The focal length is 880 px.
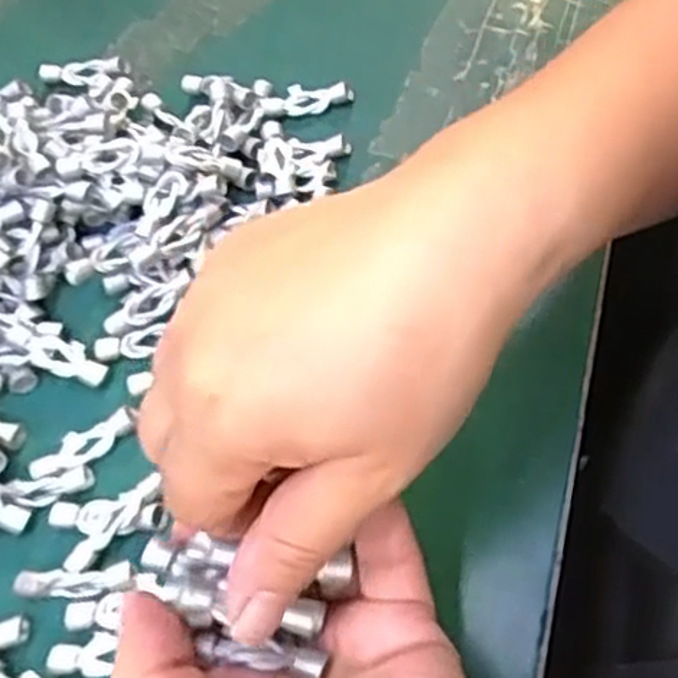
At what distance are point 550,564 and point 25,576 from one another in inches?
6.76

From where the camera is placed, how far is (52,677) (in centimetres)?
32.4

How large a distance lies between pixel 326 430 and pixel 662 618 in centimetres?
13.9

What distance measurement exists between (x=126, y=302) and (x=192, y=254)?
3.0 centimetres

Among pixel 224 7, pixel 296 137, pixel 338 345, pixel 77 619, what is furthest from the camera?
pixel 224 7

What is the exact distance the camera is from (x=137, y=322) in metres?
0.36

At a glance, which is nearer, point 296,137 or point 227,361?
point 227,361

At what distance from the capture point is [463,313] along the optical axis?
21.1 centimetres

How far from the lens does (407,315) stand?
20.8cm

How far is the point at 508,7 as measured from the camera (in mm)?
373

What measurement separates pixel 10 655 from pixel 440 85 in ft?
0.82

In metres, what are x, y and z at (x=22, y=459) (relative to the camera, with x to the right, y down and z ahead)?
(-0.107, 0.038, 0.359)

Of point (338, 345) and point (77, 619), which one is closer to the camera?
point (338, 345)

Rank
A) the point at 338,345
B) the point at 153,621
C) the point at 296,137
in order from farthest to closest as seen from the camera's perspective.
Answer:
the point at 296,137 → the point at 153,621 → the point at 338,345

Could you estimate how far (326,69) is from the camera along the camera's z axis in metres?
0.38

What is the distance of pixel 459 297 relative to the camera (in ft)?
0.69

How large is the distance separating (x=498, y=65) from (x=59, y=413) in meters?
0.22

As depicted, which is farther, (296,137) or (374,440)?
(296,137)

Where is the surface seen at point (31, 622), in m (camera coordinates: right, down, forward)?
(-0.094, 0.086, 0.336)

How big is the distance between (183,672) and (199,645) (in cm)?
2.1

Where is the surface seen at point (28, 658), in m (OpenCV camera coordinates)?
(-0.093, 0.096, 0.333)

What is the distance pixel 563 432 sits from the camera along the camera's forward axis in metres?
0.31

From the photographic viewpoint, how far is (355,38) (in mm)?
389
